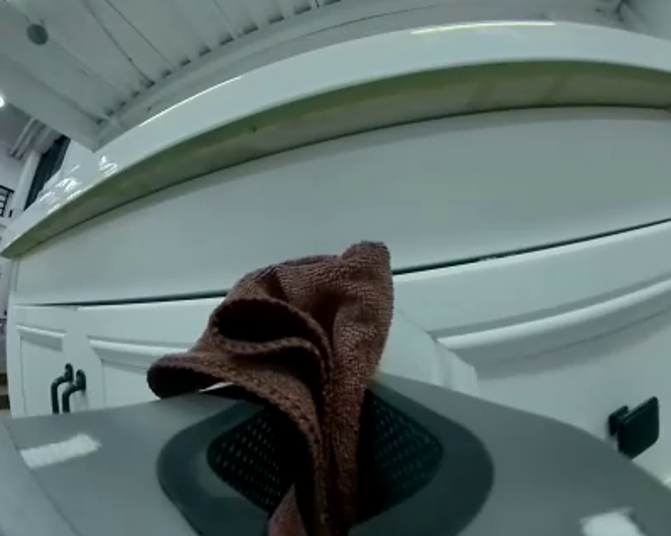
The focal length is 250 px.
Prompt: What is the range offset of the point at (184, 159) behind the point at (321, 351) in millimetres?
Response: 76

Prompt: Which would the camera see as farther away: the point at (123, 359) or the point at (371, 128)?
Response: point at (123, 359)

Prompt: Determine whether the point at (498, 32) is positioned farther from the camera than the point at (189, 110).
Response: No.

